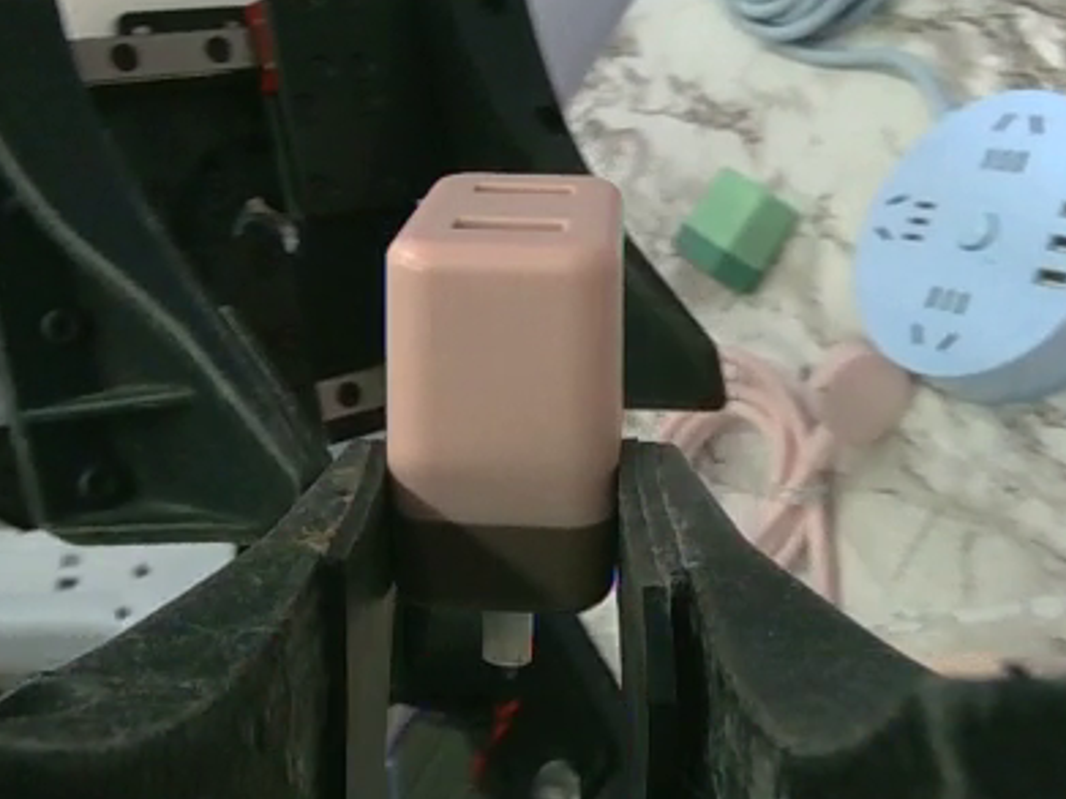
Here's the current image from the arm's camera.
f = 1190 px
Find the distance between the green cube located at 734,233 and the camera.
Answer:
51.9 cm.
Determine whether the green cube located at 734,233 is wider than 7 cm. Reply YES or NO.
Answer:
NO.
